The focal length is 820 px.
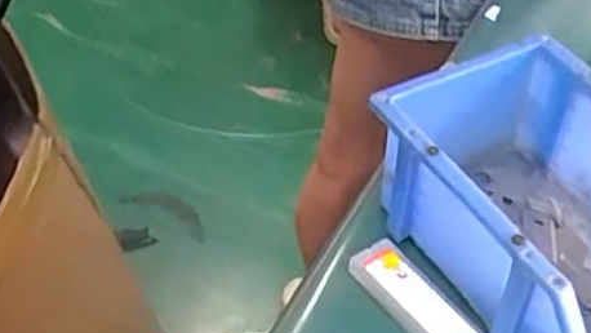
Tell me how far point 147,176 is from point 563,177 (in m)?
1.07

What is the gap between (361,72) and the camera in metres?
0.76

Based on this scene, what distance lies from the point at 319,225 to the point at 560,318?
0.66 meters

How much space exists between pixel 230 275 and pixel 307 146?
1.062 ft

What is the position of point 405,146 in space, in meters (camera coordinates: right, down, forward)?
(0.054, -0.010, 0.394)

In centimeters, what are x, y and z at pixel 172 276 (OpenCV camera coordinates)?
(-19.9, 17.9, 133.2)

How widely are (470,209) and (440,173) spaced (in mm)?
24

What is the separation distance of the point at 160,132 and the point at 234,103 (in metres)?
0.19

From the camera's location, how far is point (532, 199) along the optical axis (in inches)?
17.82

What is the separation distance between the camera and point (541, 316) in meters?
0.35

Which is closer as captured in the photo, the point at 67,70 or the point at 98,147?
the point at 98,147

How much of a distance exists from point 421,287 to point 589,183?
12.2 centimetres

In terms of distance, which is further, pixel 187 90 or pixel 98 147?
pixel 187 90

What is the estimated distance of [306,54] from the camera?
1.76 m

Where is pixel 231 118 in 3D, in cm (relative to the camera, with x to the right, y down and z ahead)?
(-12.3, -9.3, 162.1)

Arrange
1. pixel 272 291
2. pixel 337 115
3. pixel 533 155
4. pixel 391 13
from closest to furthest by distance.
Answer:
pixel 533 155 → pixel 391 13 → pixel 337 115 → pixel 272 291

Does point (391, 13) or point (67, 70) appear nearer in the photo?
point (391, 13)

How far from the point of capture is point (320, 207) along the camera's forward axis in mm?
958

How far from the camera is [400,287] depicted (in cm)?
40.5

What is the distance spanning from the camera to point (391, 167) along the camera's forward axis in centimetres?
42.7

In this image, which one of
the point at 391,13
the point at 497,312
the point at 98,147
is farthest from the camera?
the point at 98,147

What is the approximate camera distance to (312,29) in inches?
71.73

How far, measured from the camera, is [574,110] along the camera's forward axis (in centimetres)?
43.5
